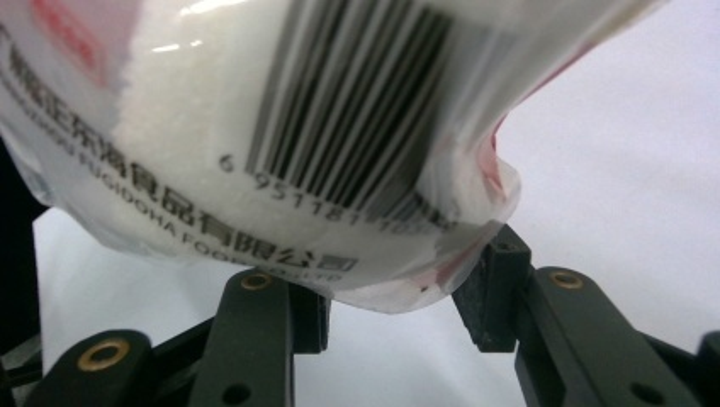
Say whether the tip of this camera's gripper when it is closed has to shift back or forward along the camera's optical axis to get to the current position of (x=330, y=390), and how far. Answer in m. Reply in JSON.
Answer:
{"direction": "forward", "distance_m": 0.038}

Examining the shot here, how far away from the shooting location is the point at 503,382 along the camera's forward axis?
12.9 centimetres

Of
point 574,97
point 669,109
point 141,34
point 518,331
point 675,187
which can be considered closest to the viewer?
point 141,34

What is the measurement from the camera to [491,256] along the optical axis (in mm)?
74

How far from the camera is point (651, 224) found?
14.4 cm

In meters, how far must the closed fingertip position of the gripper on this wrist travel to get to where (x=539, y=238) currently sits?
0.082

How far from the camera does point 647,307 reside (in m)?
0.127

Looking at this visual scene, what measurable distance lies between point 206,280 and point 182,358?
6.28 inches

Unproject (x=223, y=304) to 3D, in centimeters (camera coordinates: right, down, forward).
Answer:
(-2.4, 1.8, 6.6)

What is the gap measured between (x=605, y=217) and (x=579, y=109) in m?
0.070

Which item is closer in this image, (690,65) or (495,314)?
(495,314)

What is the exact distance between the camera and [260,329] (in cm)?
6.0

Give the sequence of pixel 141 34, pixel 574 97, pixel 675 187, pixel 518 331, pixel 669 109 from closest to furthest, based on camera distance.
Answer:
pixel 141 34 < pixel 518 331 < pixel 675 187 < pixel 669 109 < pixel 574 97

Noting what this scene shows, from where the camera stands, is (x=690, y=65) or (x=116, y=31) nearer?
(x=116, y=31)

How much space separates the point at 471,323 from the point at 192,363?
59 mm

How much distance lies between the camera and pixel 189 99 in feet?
0.150

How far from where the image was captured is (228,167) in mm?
50

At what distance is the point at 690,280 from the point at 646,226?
0.024m

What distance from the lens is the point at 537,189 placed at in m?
0.172

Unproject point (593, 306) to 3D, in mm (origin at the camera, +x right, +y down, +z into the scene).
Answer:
(41, 18, 64)

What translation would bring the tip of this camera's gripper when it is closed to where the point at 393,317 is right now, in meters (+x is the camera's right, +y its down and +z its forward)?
(0.006, 0.043, 0.047)

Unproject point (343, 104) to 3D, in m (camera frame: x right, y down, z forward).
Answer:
(-0.002, -0.012, 0.045)

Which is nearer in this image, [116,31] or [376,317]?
[116,31]

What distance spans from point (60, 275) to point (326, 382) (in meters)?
0.241

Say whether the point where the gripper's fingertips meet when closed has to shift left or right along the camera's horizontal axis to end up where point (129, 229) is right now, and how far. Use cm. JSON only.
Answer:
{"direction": "left", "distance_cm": 4.4}

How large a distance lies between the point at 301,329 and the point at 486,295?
0.039m

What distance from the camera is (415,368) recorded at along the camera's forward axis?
143 millimetres
